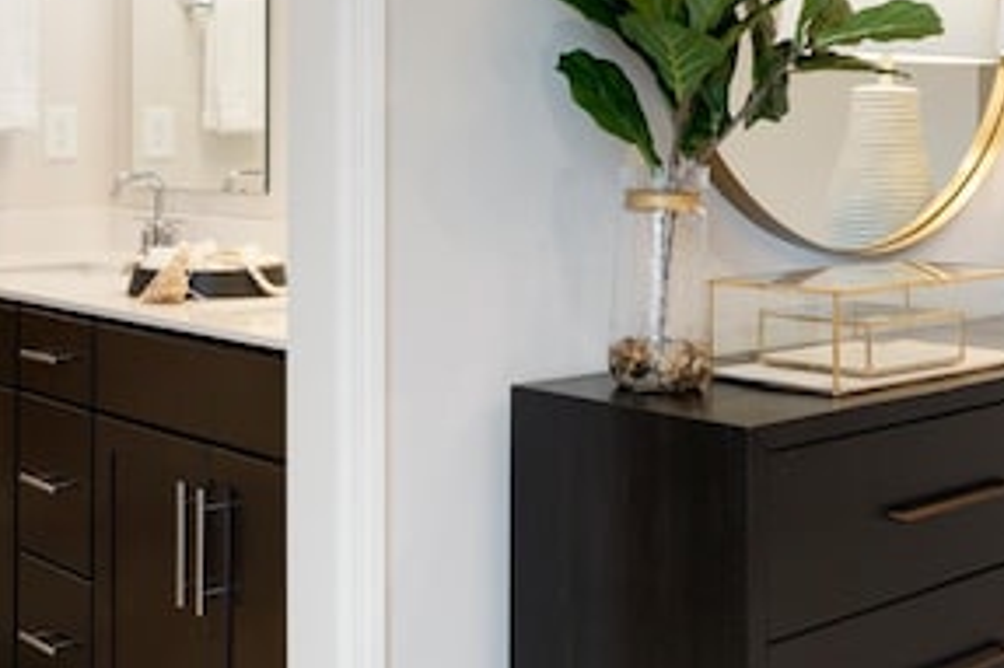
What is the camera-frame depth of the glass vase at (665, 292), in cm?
219.5
